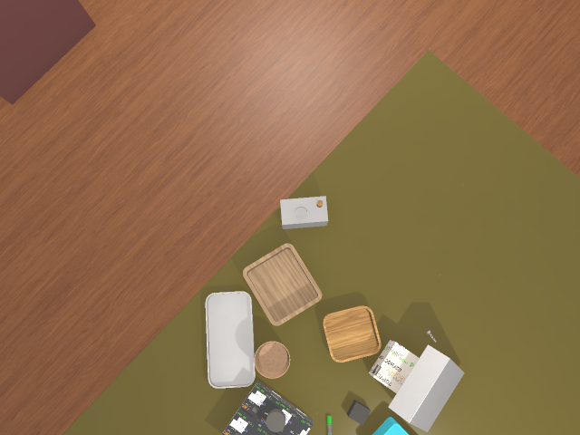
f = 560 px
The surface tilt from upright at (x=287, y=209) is 90 degrees.
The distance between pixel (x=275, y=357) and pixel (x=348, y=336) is 0.139 m.
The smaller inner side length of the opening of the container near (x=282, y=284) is 0.092 m.
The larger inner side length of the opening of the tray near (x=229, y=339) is 0.166 m.
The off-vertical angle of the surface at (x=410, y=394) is 55 degrees.
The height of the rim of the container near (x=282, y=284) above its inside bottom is 0.030 m.
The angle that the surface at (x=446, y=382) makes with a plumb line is 35 degrees.
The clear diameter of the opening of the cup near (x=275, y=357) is 0.060 m.
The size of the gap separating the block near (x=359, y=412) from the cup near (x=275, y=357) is 0.135 m.
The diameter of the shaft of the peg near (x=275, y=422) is 0.033 m.
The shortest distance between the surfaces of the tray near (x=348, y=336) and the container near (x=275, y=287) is 0.029 m.
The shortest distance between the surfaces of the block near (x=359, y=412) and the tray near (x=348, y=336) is 0.072 m.
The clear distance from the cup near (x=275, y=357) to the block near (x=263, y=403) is 0.019 m.
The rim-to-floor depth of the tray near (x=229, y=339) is 0.011 m.
